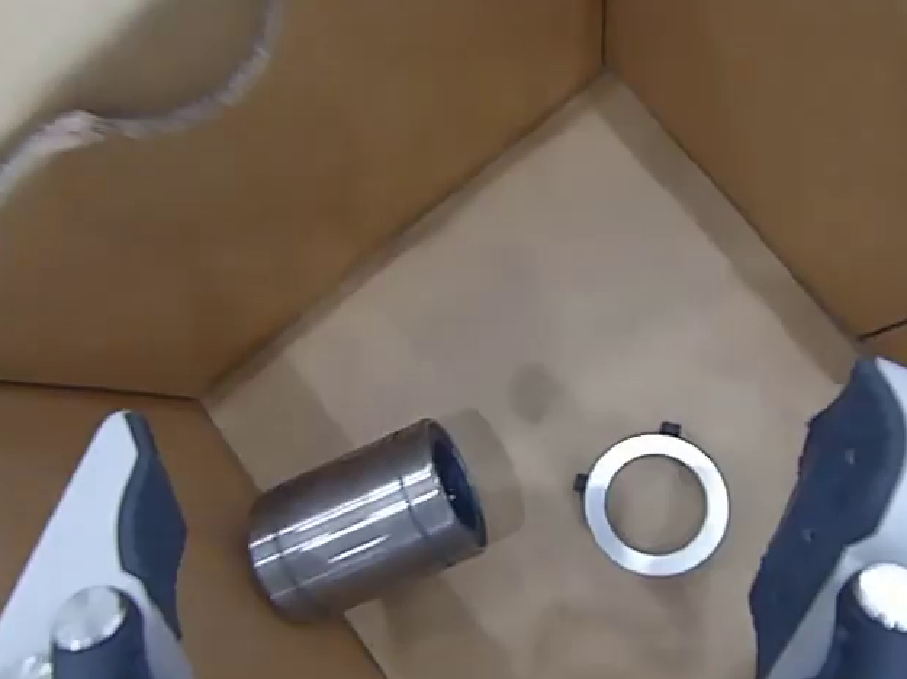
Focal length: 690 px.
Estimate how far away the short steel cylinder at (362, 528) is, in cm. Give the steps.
True size ~ 4.5 cm
Edge pixels: (333, 461), (387, 586)
Size in the image = sqrt((387 - 333)**2 + (586 - 461)**2) = 136 px
Distance = focal length * true size / size in the image = 690 * 4.5 / 136 = 22.8 cm
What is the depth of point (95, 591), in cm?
8.0
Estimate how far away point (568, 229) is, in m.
0.27
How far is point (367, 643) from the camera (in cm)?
27.0
